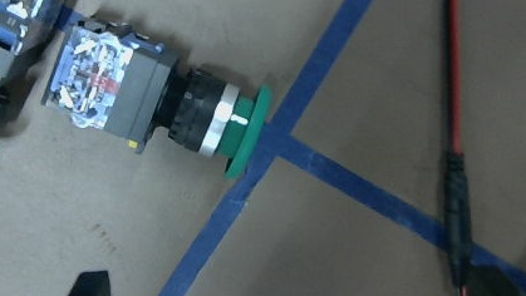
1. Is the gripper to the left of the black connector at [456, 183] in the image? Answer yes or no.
yes
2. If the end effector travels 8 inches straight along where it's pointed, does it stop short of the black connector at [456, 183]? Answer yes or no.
no
